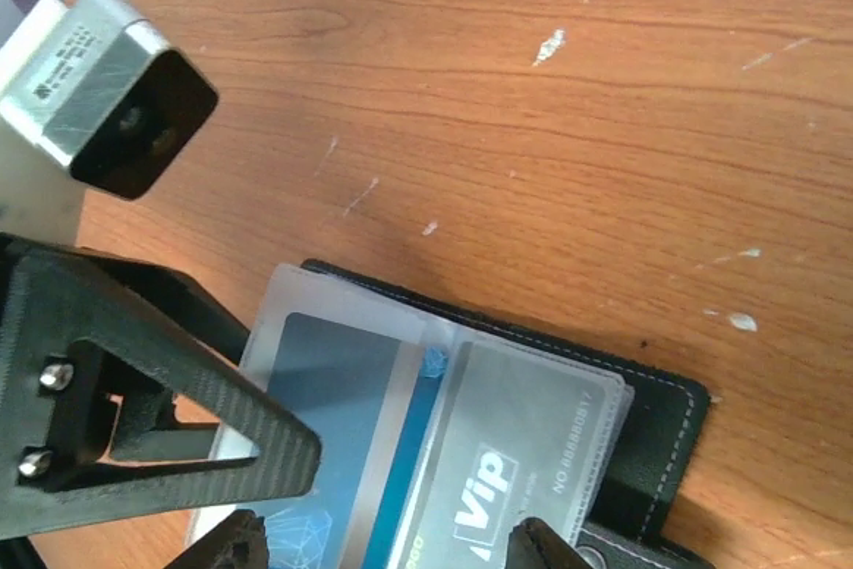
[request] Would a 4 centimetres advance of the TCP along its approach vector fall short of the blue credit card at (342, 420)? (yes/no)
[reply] Yes
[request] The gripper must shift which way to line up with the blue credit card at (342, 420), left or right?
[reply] Left
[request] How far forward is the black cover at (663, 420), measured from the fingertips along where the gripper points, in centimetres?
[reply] Roughly 5.5 centimetres
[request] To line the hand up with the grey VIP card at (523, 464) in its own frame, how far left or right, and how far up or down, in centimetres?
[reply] 3.6 centimetres to the right, then 2.9 centimetres down
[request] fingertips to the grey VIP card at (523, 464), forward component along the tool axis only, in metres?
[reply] Roughly 0.054 metres
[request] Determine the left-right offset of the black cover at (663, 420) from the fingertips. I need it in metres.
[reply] 0.072 metres to the right
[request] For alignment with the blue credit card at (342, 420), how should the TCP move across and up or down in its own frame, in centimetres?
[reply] 1.5 centimetres to the left, then 2.8 centimetres down
